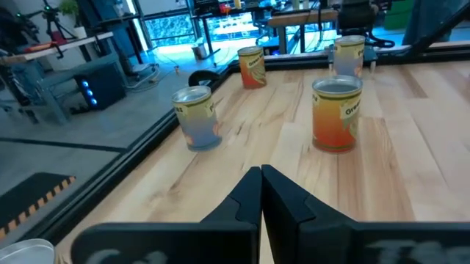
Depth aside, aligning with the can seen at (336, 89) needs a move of 12.4 cm right and 0.3 cm up.
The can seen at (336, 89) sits 32.1 cm from the camera.
